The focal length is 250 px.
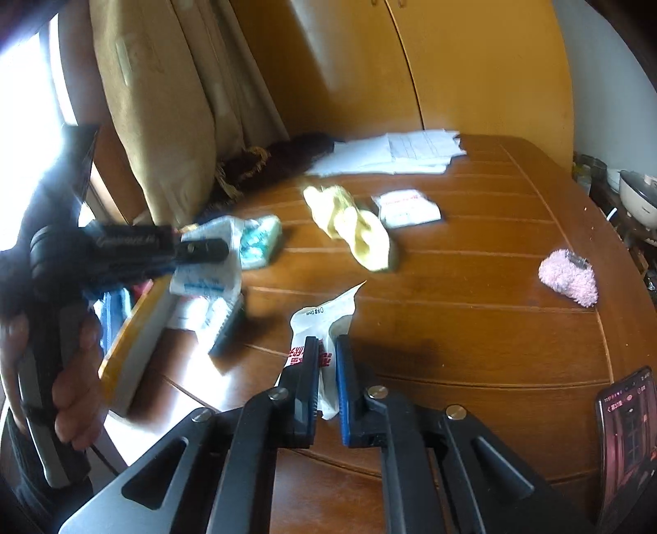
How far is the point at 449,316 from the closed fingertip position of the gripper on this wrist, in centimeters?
9.8

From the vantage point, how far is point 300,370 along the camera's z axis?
93 millimetres

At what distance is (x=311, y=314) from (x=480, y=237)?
18.9 cm

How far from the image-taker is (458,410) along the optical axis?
0.06m

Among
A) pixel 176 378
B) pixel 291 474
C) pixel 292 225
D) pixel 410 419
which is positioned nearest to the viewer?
pixel 410 419

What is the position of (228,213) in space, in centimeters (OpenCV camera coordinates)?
(-20.2, -12.8, 47.2)

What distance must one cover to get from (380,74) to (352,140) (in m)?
0.21

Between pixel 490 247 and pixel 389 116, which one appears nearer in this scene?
pixel 490 247

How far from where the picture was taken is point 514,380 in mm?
118

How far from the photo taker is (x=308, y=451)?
0.421 feet

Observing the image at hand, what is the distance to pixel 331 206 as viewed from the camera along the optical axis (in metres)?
0.27

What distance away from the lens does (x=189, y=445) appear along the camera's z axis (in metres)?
0.05

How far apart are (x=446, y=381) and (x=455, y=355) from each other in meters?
0.02

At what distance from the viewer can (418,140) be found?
48.8 centimetres

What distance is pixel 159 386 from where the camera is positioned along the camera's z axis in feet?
0.63

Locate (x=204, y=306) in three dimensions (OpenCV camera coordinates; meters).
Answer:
(-0.136, 0.033, 0.252)

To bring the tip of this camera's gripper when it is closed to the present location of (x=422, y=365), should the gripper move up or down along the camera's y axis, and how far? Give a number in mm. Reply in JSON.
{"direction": "down", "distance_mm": 22}

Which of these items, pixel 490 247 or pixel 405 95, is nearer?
pixel 490 247

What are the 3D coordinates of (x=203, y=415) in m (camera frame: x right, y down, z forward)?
(-0.039, 0.043, 0.062)

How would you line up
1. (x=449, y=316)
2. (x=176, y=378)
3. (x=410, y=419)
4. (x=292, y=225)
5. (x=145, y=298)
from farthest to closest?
1. (x=292, y=225)
2. (x=145, y=298)
3. (x=176, y=378)
4. (x=449, y=316)
5. (x=410, y=419)

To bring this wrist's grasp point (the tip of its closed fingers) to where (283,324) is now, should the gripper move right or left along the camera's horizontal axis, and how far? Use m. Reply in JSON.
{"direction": "left", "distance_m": 0.040}

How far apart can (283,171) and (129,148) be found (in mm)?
346

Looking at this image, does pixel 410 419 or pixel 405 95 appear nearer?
pixel 410 419

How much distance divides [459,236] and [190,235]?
9.92 inches

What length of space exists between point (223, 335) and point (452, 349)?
0.19 m

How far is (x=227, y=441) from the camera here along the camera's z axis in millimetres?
61

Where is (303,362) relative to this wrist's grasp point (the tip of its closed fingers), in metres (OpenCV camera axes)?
(-0.011, -0.002, -0.032)
